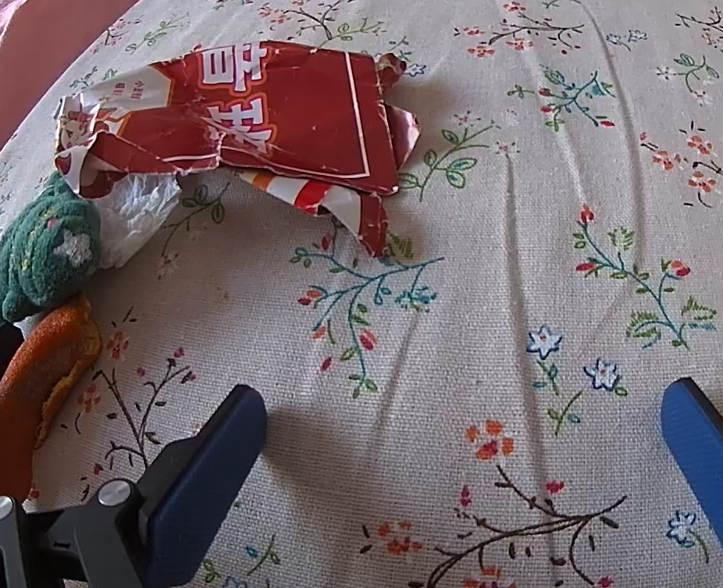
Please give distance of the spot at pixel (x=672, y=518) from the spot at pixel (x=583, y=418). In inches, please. My estimate is 1.4 in.
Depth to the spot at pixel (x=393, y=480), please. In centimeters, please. I'd say 10.7 cm.
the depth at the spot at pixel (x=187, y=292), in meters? Depth: 0.146 m.
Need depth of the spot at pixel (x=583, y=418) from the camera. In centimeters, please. 10.4 cm from the camera.
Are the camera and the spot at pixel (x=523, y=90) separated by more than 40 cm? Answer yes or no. No.
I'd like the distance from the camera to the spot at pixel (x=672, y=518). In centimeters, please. 8.6 cm or so.
